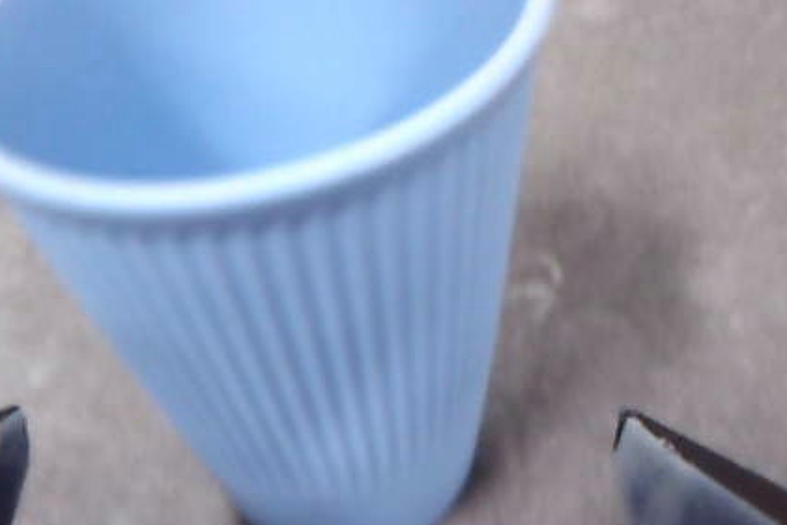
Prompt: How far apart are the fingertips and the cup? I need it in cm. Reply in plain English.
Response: The gap from the gripper tips to the cup is around 5.2 cm.

